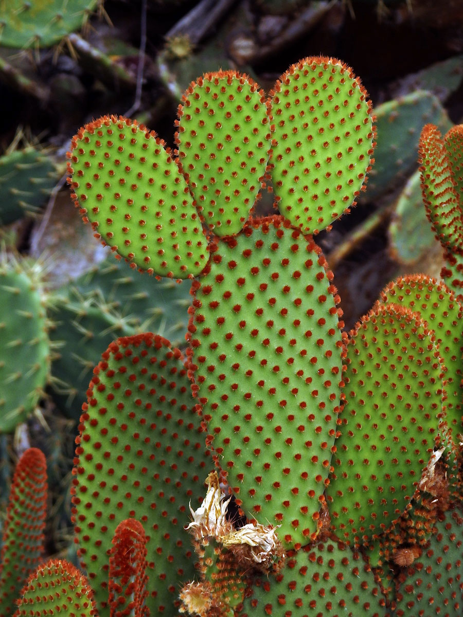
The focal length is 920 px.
Q: How far is the point at (243, 184) from me, looking through this camera? Answer in a sentence.
A: The distance from the camera to the point at (243, 184) is 15.3 in.
Q: Give the depth of the green fleshy stem segment located at (270, 372) relative to the camera. Answer in a sentence.
A: The green fleshy stem segment located at (270, 372) sits 15.3 in from the camera.
Q: Taking depth into account, what's the distance between the green fleshy stem segment located at (270, 372) and the point at (243, 184)? Answer in a sentence.
A: The direct distance between the green fleshy stem segment located at (270, 372) and the point at (243, 184) works out to 3.2 in.
